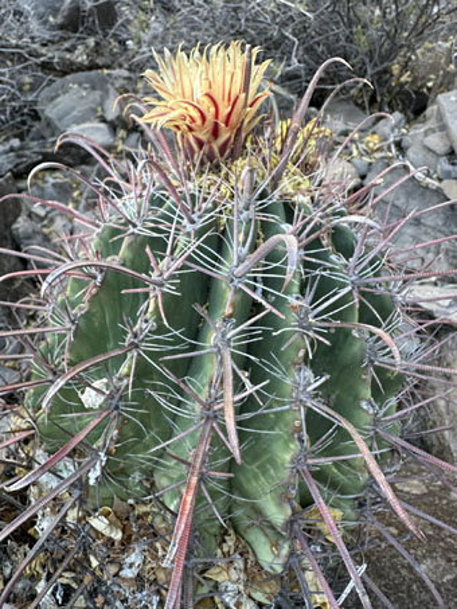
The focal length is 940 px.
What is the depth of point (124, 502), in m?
0.514
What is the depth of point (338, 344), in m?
0.507
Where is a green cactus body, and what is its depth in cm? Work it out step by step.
Position in the image: (272, 424)
Edge pixels: (264, 566), (280, 203)
Apparent size = sqrt((280 - 264)^2 + (566 - 203)^2) = 363 px
Actual size ≈ 18.9 cm
Depth = focal length * actual size / apparent size = 940 * 18.9 / 363 = 48.9 cm
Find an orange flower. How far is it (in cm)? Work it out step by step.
Position in the image: (207, 97)
Edge pixels: (141, 120), (262, 75)
Apparent size = sqrt((262 - 141)^2 + (120 - 75)^2) = 129 px
Actual size ≈ 6.9 cm
Depth = focal length * actual size / apparent size = 940 * 6.9 / 129 = 50.3 cm
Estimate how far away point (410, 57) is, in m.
0.937
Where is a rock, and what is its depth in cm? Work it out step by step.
Position in the image: (77, 102)
Edge pixels: (42, 114), (114, 90)
Apparent size = sqrt((114 - 42)^2 + (114 - 90)^2) = 76 px
Actual size ≈ 7.6 cm
Depth = focal length * actual size / apparent size = 940 * 7.6 / 76 = 94.0 cm
